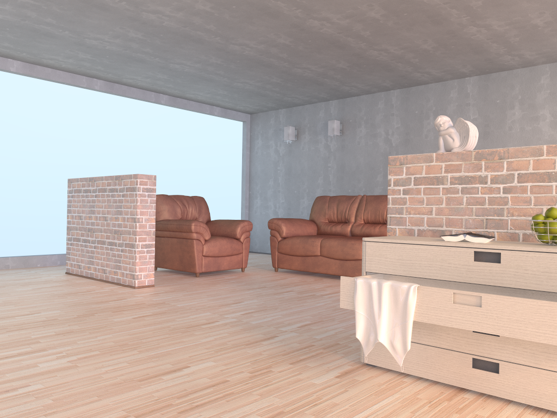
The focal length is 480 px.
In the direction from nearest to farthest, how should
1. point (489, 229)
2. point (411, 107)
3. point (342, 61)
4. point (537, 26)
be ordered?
point (489, 229) < point (537, 26) < point (342, 61) < point (411, 107)

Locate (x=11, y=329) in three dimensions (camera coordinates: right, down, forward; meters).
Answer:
(-1.59, 0.72, 2.87)

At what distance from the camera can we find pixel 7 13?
4.34 metres

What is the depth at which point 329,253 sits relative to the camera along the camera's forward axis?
5.30m

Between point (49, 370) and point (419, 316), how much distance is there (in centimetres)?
163

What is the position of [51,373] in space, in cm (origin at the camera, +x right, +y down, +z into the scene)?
(-100, 72, 212)

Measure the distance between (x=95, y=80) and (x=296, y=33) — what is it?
3.16 meters

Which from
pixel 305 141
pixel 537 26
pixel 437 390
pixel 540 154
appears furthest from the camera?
pixel 305 141

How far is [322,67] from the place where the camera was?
577 cm

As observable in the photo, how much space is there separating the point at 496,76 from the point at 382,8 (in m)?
2.50

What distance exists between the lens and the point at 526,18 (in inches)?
167

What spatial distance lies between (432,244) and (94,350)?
175 centimetres

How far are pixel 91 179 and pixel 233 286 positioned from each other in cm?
187

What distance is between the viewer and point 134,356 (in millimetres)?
2386

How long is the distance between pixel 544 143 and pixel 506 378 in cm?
444

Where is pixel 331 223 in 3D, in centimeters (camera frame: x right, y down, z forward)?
(68, 18, 616)

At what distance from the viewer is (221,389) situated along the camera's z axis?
1.97m

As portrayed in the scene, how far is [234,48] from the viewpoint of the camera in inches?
203

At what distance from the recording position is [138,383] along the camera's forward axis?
6.61ft

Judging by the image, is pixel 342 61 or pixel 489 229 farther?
pixel 342 61

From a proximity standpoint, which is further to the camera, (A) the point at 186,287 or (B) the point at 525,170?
(A) the point at 186,287

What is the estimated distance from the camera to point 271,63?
567 cm

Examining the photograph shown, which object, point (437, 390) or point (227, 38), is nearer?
point (437, 390)
